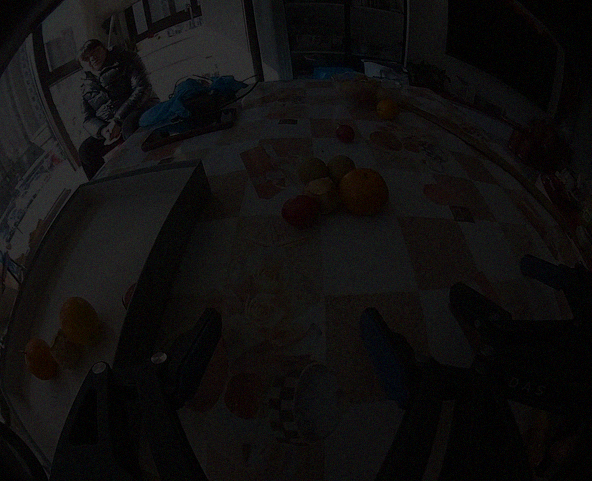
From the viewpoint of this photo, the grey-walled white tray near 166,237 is 0.135 metres away.
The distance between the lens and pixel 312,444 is 0.086 metres.
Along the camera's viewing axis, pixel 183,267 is 0.154 metres out.
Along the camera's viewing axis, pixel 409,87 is 0.428 metres out.
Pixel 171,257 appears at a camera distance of 0.144 metres.
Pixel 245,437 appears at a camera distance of 0.089 metres.
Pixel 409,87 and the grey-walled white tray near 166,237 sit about 0.662 metres from each other.
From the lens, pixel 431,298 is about 0.126 metres away.
